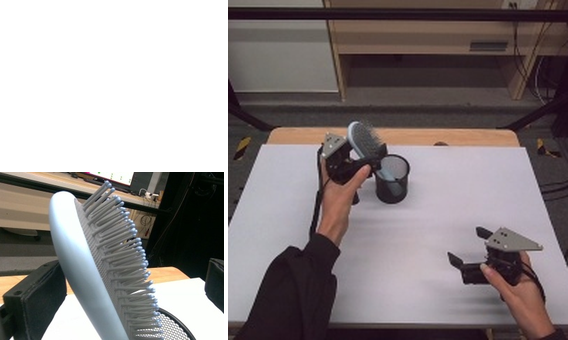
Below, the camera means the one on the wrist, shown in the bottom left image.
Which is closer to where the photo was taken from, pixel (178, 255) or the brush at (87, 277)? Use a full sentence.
Comparing pixel (178, 255) with the brush at (87, 277), the nearer to the camera is the brush at (87, 277).

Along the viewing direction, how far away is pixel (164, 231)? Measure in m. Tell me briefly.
Pixel (164, 231) has a depth from the camera of 1.301 m.

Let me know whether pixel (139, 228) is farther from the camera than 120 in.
nope

